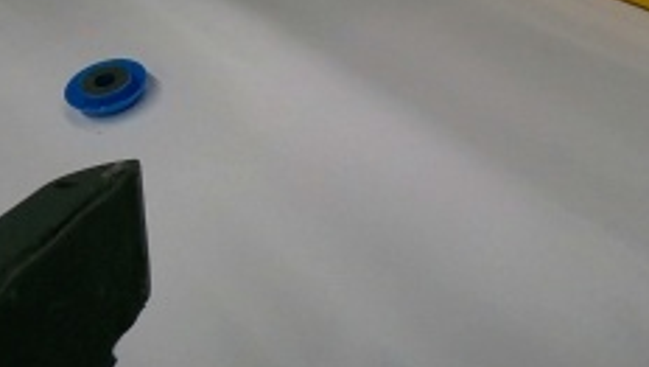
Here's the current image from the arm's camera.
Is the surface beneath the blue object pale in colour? Yes, it is.
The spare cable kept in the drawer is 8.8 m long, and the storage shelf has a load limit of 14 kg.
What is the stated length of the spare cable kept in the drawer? 8.8 m.
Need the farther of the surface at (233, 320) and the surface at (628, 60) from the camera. surface at (628, 60)
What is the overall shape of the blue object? The blue object is round, with a dark circular centre.
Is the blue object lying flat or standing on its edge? Lying flat.
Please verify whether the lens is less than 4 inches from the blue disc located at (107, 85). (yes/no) no
